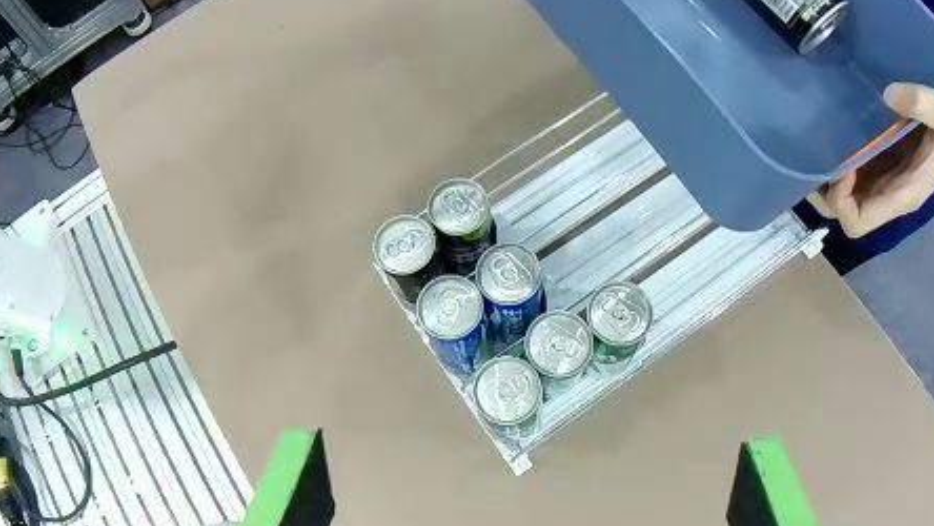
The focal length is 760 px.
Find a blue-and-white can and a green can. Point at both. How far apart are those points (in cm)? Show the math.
Blue-and-white can: pixel (451, 297), depth ≈ 58.1 cm
Green can: pixel (619, 312), depth ≈ 57.6 cm
Difference in the image plane ≈ 12.9 cm
Depth difference = 58.1 - 57.6 = 0.5 cm
Straight-line distance = √(difference in the image plane² + depth difference²) = √(12.9² + 0.5²) = 12.9 cm
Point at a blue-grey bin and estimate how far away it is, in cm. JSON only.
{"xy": [667, 74], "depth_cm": 42.1}
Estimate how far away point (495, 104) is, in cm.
80.9
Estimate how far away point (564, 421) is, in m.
0.683
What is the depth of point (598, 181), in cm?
76.5
